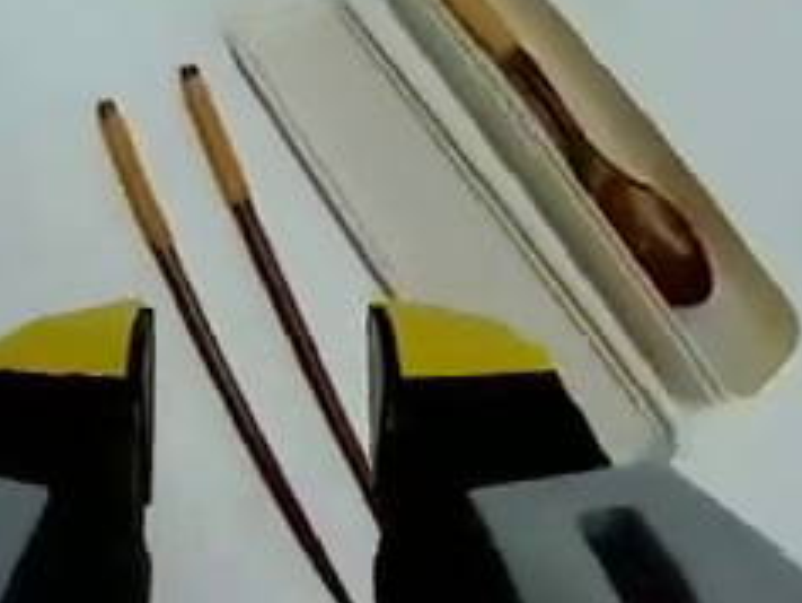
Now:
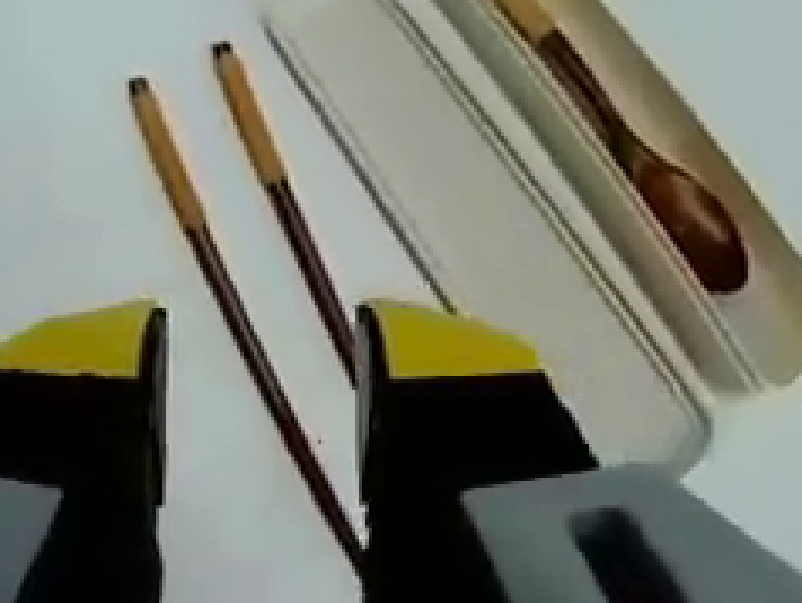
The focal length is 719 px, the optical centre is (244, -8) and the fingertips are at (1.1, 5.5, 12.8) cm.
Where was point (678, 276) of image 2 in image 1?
[640, 290]
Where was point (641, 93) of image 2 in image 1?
[603, 108]
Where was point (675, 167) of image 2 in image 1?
[636, 181]
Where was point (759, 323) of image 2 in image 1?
[723, 336]
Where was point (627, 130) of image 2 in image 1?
[589, 145]
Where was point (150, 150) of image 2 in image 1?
[118, 171]
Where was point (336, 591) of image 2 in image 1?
[311, 596]
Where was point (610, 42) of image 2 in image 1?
[573, 58]
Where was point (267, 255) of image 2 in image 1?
[232, 275]
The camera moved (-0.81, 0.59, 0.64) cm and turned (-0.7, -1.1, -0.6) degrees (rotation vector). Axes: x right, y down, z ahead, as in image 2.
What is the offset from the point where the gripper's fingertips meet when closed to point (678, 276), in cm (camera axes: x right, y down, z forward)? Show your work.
In image 1: (640, 290)
Lens distortion: too large to triangulate
Estimated depth: about 20.7 cm
Right of the camera: about 15.4 cm
Down from the camera: about 10.1 cm
Offset = (right, down, depth) - fingertips = (15.4, 10.1, 20.7) - (1.1, 5.5, 12.8) = (14.3, 4.6, 7.9) cm
Would closing now pinch that exact spot? no
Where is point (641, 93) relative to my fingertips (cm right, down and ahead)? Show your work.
In image 1: (603, 108)
Lens distortion: too large to triangulate
Estimated depth: about 25.7 cm
Right of the camera: about 16.0 cm
Down from the camera: about 4.0 cm
Offset = (right, down, depth) - fingertips = (16.0, 4.0, 25.7) - (1.1, 5.5, 12.8) = (14.9, -1.5, 12.9) cm
Would closing now pinch that exact spot? no
